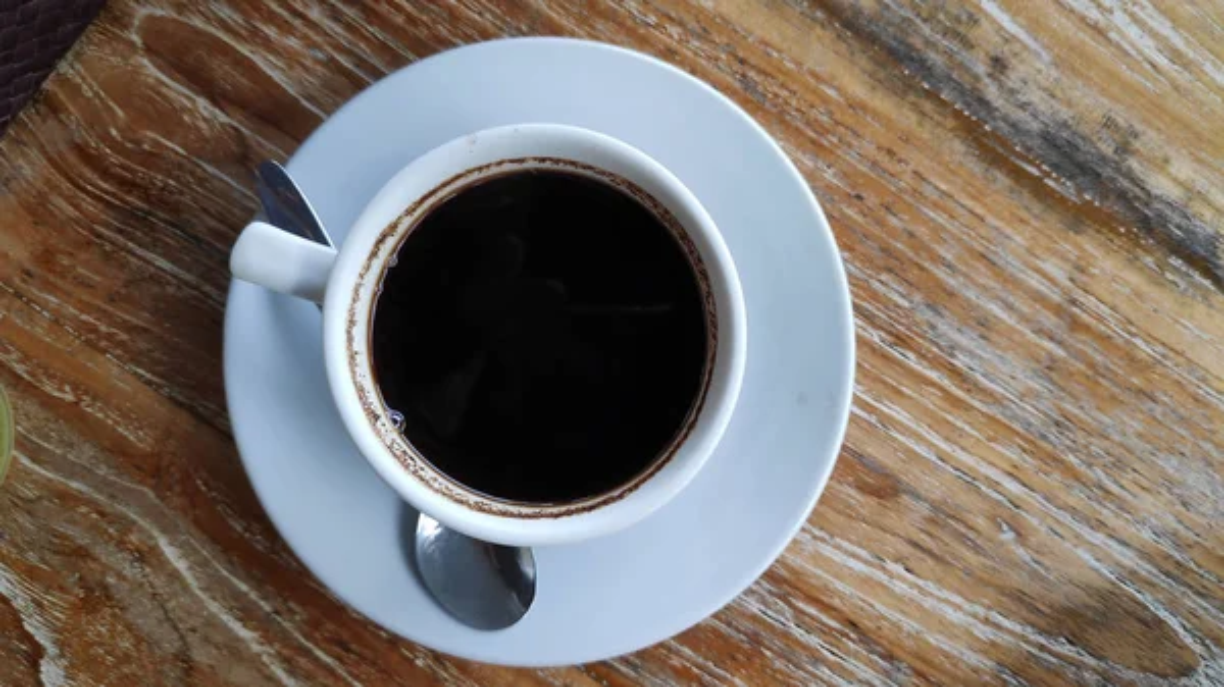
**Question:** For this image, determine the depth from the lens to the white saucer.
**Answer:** approx. 14.6 inches

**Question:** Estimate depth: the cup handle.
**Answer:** approx. 12.8 inches

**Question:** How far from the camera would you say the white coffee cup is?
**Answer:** approx. 13.6 inches

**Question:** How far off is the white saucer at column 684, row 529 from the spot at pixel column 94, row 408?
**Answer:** approx. 6.2 inches

